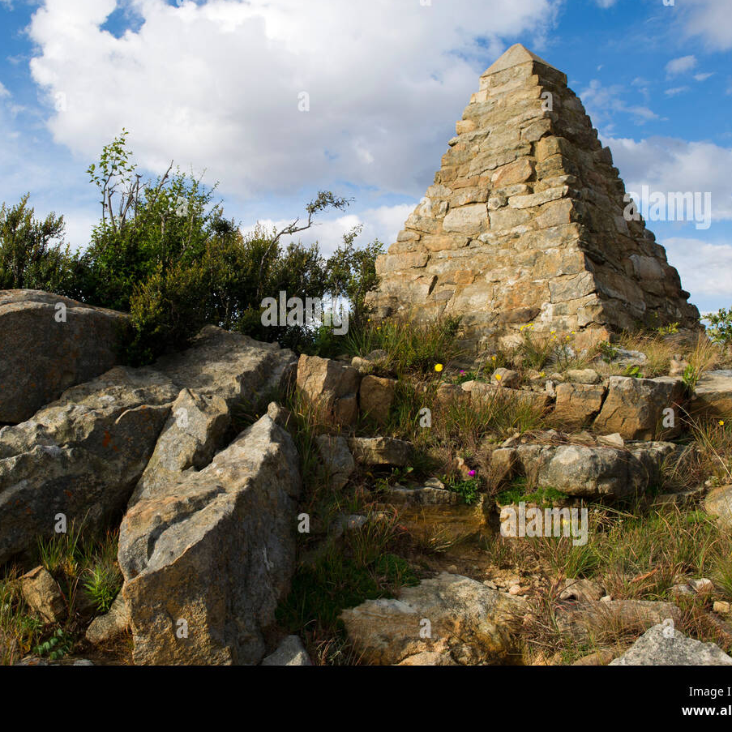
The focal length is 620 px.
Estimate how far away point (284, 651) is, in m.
4.273
